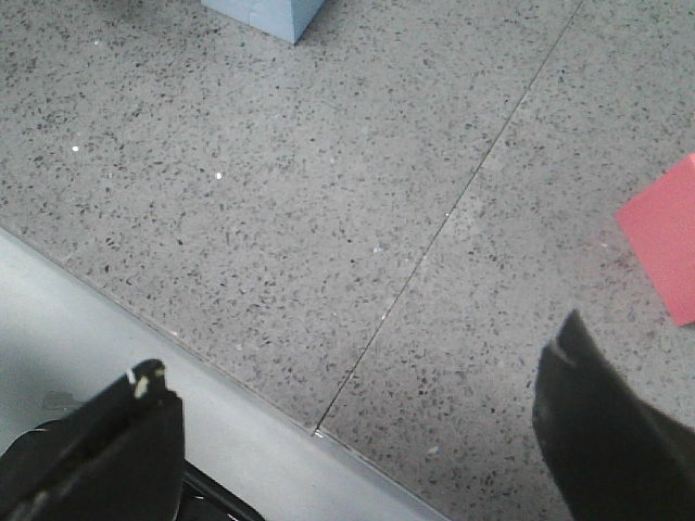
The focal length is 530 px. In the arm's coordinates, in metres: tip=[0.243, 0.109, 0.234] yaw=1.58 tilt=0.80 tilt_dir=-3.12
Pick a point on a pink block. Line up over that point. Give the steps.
Pink block: pixel (657, 221)
Where the gripper would land: (360, 445)
Error right in the image ≈ 0.139 m
Error up in the image ≈ 0.089 m
Image right, in the arm's axes = (cos(yaw), sin(yaw)) = (cos(1.58), sin(1.58)) = (-0.009, 1.000)
Image up, in the arm's axes = (-sin(yaw), cos(yaw)) = (-1.000, -0.009)
Move = error right * image right + error up * image up = 0.139 * (-0.009, 1.000) + 0.089 * (-1.000, -0.009) = (-0.090, 0.138) m
Goal = tip + move = (0.243, 0.109) + (-0.090, 0.138) = (0.153, 0.247) m
Length of the move = sqrt((-0.090)^2 + 0.138^2) = 0.165 m
Lined up before the move (within 0.02 m)? 0.165 >= 0.02, so no
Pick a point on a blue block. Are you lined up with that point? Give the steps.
Blue block: pixel (283, 18)
Where the gripper would land: (360, 445)
Error right in the image ≈ -0.031 m
Error up in the image ≈ 0.211 m
Image right, in the arm's axes = (cos(yaw), sin(yaw)) = (cos(1.58), sin(1.58)) = (-0.009, 1.000)
Image up, in the arm's axes = (-sin(yaw), cos(yaw)) = (-1.000, -0.009)
Move = error right * image right + error up * image up = -0.031 * (-0.009, 1.000) + 0.211 * (-1.000, -0.009) = (-0.211, -0.033) m
Goal = tip + move = (0.243, 0.109) + (-0.211, -0.033) = (0.032, 0.076) m
Length of the move = sqrt((-0.211)^2 + (-0.033)^2) = 0.214 m
Lined up (within 0.02 m)? 0.214 >= 0.02, so no
